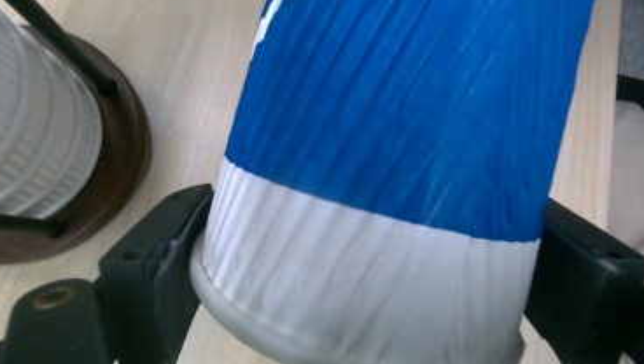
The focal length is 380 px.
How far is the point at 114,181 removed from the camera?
0.527ft

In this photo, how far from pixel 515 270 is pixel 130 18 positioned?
0.671 feet

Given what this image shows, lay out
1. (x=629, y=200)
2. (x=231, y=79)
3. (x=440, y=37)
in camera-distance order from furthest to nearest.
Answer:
(x=629, y=200)
(x=231, y=79)
(x=440, y=37)

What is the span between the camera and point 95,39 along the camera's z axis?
185 mm

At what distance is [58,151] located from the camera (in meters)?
0.136

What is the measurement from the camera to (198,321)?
0.163 m

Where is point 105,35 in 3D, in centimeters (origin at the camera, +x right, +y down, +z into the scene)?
(-10.8, -7.3, 18.5)

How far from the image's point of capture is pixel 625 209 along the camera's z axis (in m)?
0.273

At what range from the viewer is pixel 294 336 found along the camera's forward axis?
60 millimetres

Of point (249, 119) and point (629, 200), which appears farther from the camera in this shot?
point (629, 200)

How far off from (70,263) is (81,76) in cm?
8.1

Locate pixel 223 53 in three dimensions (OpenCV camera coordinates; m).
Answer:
(-0.050, -0.065, 0.191)

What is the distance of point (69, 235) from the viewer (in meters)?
0.155

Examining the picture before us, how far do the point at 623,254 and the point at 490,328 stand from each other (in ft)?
0.094

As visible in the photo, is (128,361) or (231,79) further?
(231,79)

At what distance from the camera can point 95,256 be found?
0.163 m

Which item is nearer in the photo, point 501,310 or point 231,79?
point 501,310

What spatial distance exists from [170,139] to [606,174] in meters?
0.221

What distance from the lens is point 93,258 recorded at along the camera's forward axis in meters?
0.163

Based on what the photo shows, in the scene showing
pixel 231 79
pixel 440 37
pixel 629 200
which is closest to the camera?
pixel 440 37

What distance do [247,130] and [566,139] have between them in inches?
7.81

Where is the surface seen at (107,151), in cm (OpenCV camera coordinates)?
(-9.3, -1.3, 16.2)
